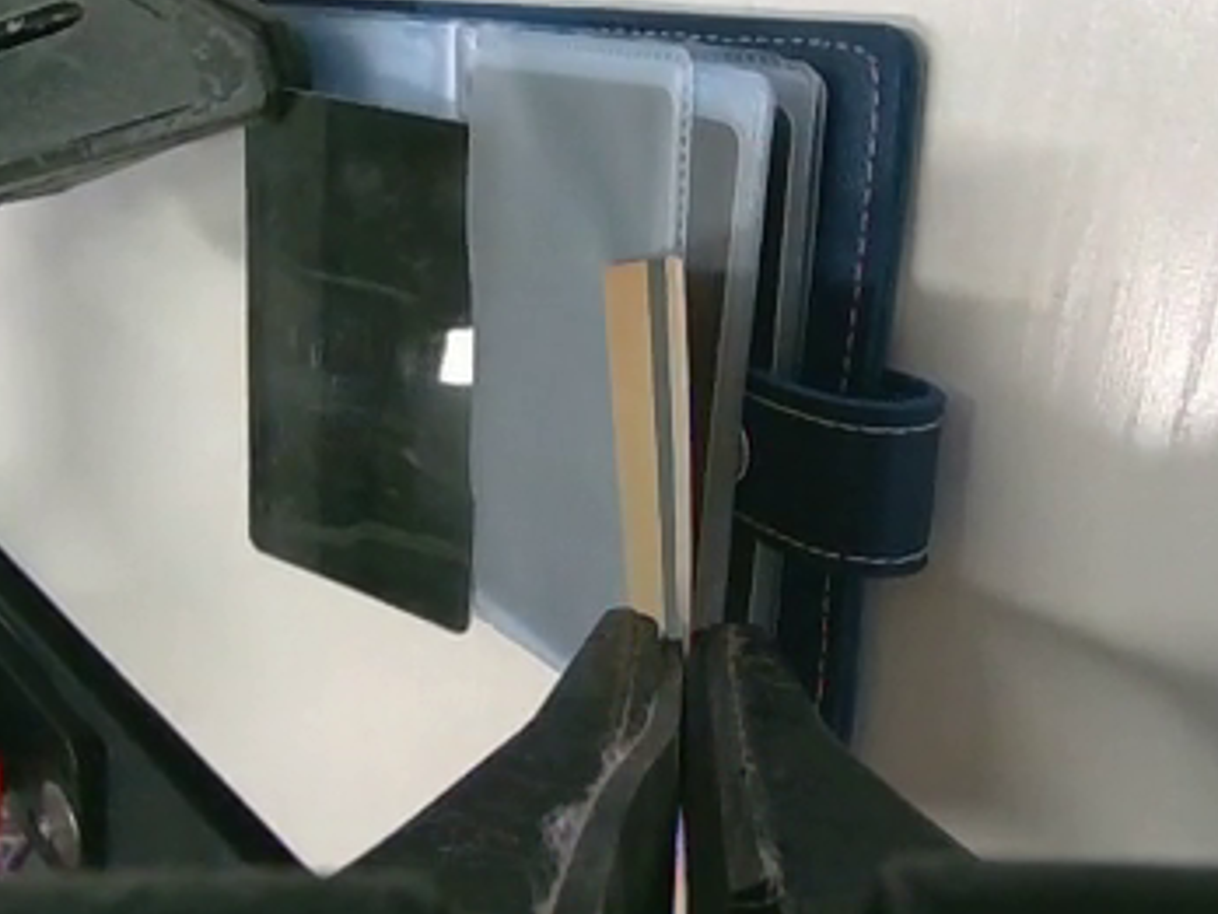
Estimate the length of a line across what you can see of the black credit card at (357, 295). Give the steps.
Real size ≈ 8.7 cm
Edges: (355, 106), (362, 589)
Apparent size = √((362 − 355)² + (589 − 106)²) = 483 px
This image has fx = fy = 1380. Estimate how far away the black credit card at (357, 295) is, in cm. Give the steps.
Distance from the camera = focal length × real size ÷ apparent size = 1380 × 8.7 ÷ 483 = 24.9 cm
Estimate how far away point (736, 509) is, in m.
0.173
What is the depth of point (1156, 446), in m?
0.151
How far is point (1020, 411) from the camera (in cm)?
16.2
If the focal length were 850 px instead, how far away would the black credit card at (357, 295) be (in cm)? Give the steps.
Distance from the camera = focal length × real size ÷ apparent size = 850 × 8.7 ÷ 483 = 15.3 cm
